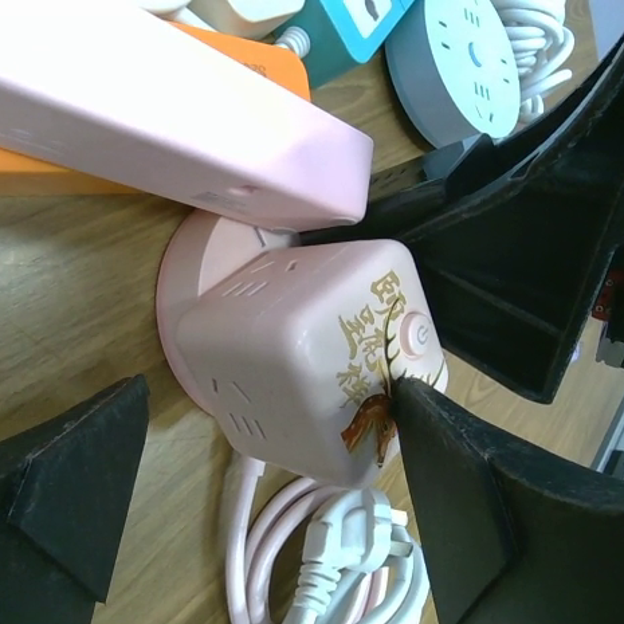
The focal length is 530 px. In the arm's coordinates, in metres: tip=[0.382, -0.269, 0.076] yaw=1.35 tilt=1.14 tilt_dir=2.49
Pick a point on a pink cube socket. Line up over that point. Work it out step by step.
Pink cube socket: at (287, 342)
Going straight down, the gripper lands at: (270, 386)
Error right in the image ≈ -0.011 m (measured parallel to the ground, though from here the point appears right of the landing spot)
Error up in the image ≈ 0.011 m
Image right, in the arm's axes = (cos(yaw), sin(yaw)) = (cos(1.35), sin(1.35)) = (0.219, 0.976)
Image up, in the arm's axes = (-sin(yaw), cos(yaw)) = (-0.976, 0.219)
Move = error right · image right + error up · image up = -0.011 · (0.219, 0.976) + 0.011 · (-0.976, 0.219) = (-0.013, -0.008) m
New position = tip + move = (0.382, -0.269) + (-0.013, -0.008) = (0.369, -0.277) m
Distance to move = √((-0.013)² + (-0.008)²) = 0.015 m
Lined up before moving (within 0.02 m)? 0.015 < 0.02, so yes
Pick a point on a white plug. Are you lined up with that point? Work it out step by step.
White plug: at (365, 537)
Going straight down, the gripper lands at: (270, 386)
Error right in the image ≈ 0.050 m
Error up in the image ≈ -0.054 m
Image right, in the arm's axes = (cos(yaw), sin(yaw)) = (cos(1.35), sin(1.35)) = (0.219, 0.976)
Image up, in the arm's axes = (-sin(yaw), cos(yaw)) = (-0.976, 0.219)
Move = error right · image right + error up · image up = 0.050 · (0.219, 0.976) + (-0.054) · (-0.976, 0.219) = (0.064, 0.037) m
New position = tip + move = (0.382, -0.269) + (0.064, 0.037) = (0.446, -0.232) m
Distance to move = √(0.064² + 0.037²) = 0.074 m
Lined up (within 0.02 m)? 0.074 ≥ 0.02, so no
